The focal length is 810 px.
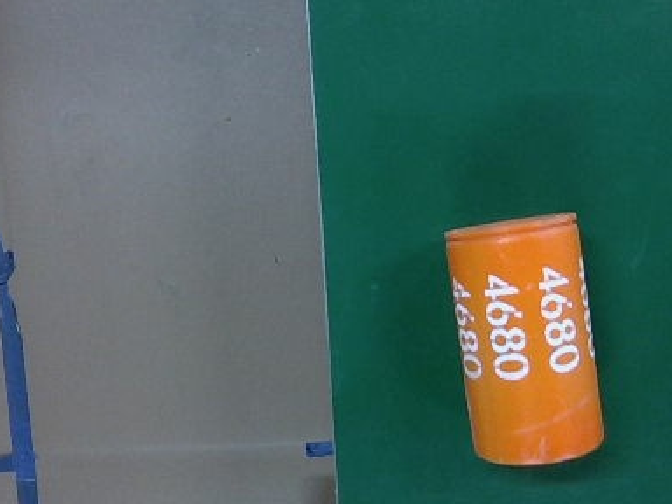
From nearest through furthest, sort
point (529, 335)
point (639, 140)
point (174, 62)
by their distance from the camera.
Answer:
1. point (529, 335)
2. point (639, 140)
3. point (174, 62)

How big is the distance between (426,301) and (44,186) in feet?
0.65

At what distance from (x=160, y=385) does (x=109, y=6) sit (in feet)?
0.58

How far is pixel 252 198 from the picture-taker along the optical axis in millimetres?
378

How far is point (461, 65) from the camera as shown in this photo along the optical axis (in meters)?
0.29

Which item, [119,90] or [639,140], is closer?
[639,140]

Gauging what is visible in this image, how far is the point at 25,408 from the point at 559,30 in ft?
0.98

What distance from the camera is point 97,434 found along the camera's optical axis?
39.4 cm

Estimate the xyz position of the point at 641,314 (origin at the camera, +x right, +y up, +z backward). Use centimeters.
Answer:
(11.4, -2.3, -29.5)

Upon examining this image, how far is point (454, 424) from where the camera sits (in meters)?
0.30

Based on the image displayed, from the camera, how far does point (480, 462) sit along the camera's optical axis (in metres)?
0.30

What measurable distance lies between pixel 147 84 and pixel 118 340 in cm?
12.0

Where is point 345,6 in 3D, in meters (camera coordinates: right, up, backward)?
(0.004, 0.088, -0.296)

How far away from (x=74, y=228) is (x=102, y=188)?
0.92 inches

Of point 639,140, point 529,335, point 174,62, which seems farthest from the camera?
point 174,62

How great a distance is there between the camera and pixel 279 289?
380 mm

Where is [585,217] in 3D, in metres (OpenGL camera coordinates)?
(0.092, 0.013, -0.295)

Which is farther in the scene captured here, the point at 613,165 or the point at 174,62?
the point at 174,62

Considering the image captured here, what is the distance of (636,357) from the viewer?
0.972 ft

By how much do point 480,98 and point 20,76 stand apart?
0.718 feet

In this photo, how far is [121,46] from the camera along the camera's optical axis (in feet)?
1.24

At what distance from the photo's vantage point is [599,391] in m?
0.30
